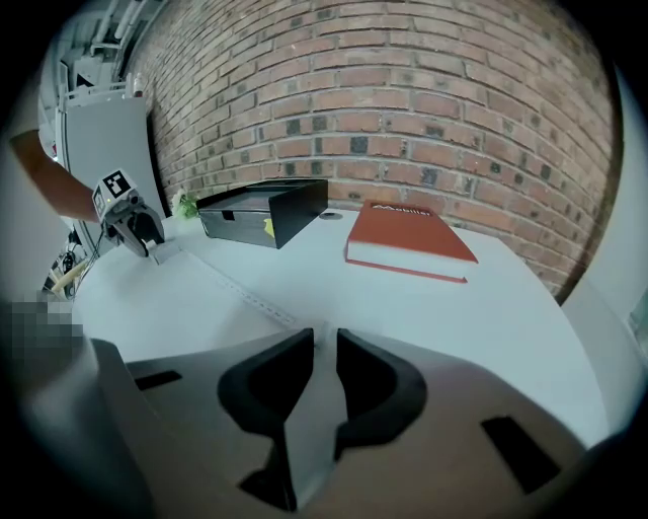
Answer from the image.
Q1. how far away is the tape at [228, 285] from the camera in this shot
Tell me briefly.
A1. Close to 17.0 cm.

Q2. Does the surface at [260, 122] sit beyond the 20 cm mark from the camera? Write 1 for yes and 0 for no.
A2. 1

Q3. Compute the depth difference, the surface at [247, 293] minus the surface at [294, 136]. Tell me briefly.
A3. Just about -19.4 cm.

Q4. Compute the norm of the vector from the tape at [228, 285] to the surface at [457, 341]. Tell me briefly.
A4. Around 25.4 cm, point to point.

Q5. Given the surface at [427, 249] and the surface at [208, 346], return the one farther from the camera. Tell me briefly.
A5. Probably the surface at [427, 249].

